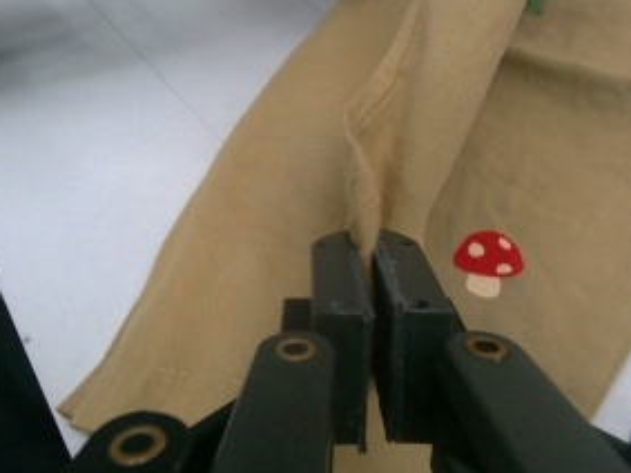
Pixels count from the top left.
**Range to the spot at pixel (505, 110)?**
21.1 centimeters.

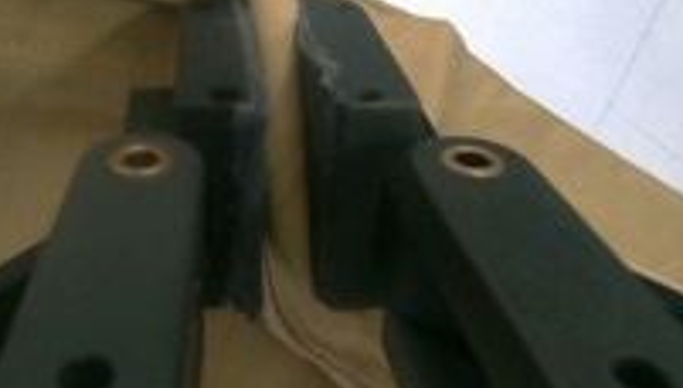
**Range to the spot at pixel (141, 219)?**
7.0 centimeters.

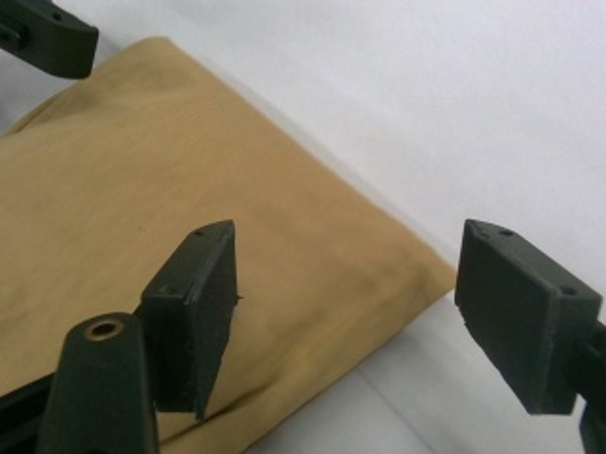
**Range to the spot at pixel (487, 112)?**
17.9 centimeters.

